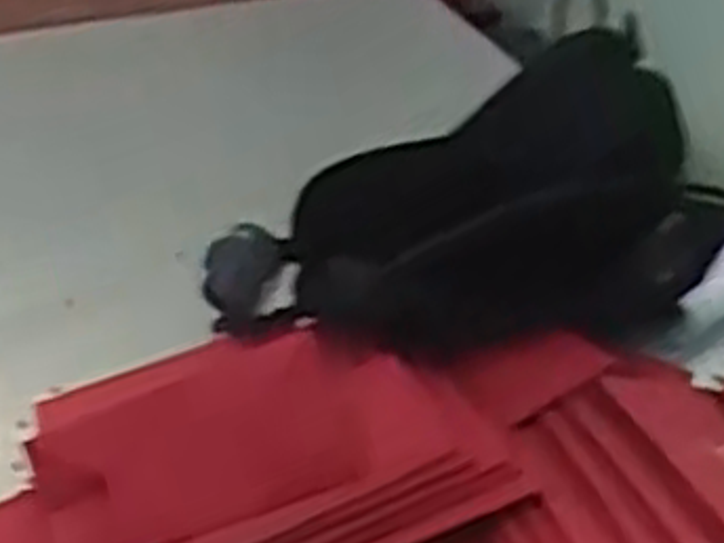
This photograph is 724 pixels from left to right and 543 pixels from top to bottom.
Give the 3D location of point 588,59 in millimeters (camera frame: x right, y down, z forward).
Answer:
(114, -106, 702)

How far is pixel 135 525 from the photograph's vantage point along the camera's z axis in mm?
606

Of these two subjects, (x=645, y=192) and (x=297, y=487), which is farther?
(x=645, y=192)

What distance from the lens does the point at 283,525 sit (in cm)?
61.2

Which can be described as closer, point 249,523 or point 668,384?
point 249,523

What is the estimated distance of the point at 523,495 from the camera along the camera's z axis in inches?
24.80

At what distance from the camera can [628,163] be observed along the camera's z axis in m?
0.721

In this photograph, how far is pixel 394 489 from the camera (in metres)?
0.629

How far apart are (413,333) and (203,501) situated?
16.8 cm

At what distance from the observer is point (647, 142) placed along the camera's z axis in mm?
723

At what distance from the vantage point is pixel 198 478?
0.605 metres

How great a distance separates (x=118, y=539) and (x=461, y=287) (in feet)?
0.734

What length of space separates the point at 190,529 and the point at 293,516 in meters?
0.046

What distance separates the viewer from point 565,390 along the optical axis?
2.313 feet

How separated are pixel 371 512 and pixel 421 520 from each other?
0.077 ft

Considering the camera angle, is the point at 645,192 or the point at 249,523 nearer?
the point at 249,523

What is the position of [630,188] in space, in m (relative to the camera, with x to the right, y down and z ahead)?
(0.142, -0.044, 0.734)

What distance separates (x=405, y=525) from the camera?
62.5 cm

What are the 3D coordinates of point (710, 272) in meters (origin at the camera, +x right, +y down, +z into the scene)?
(0.218, 0.001, 0.864)

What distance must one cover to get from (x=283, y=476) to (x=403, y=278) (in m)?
0.135
